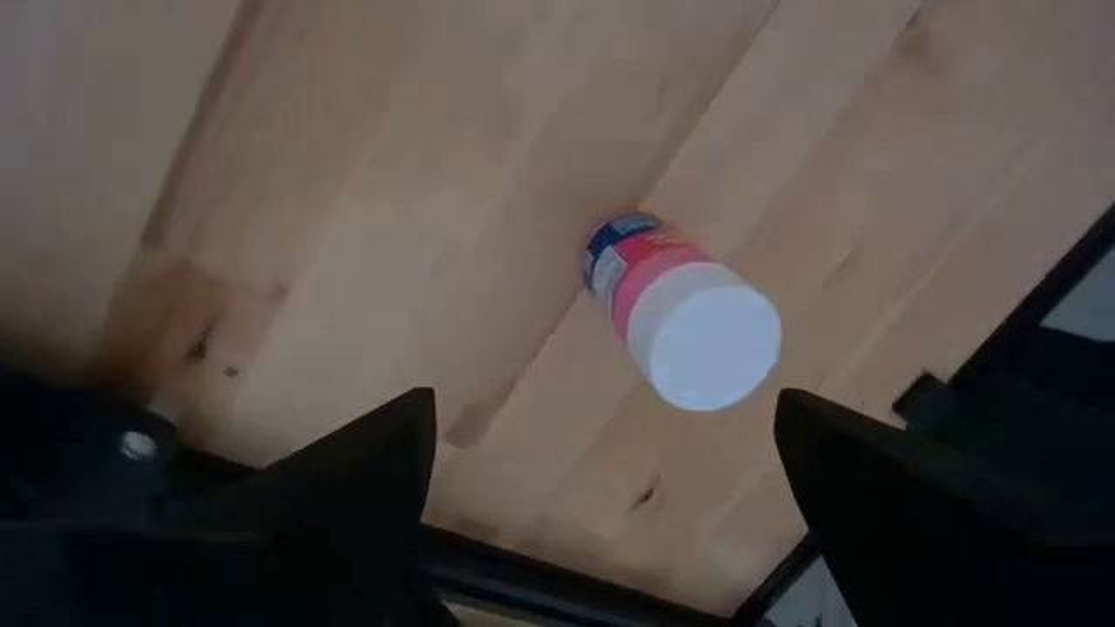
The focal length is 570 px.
Operator: In the real world, how wide is the pink bottle at pixel [685, 316]?
Robot: My estimate is 0.036m.
Operator: Give the depth of the pink bottle at pixel [685, 316] relative to the camera.
Robot: Approximately 0.146m.
